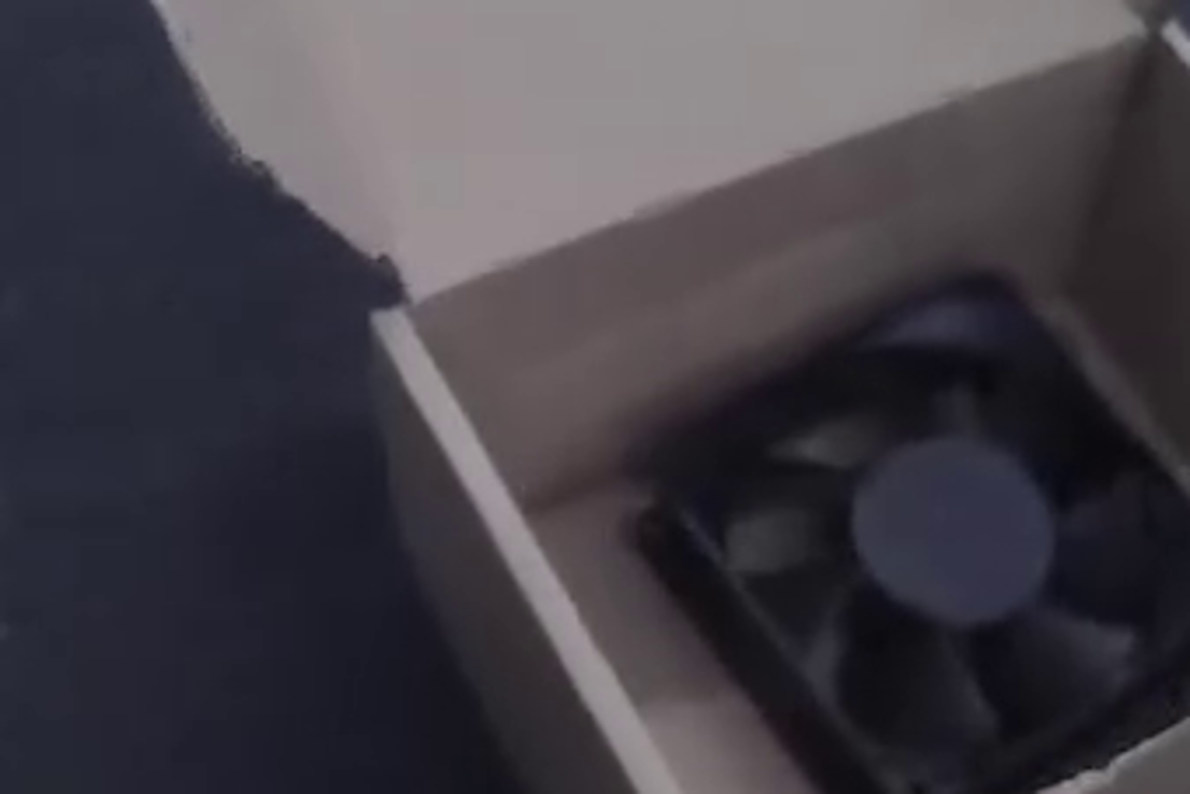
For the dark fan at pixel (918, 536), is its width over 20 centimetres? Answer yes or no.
no
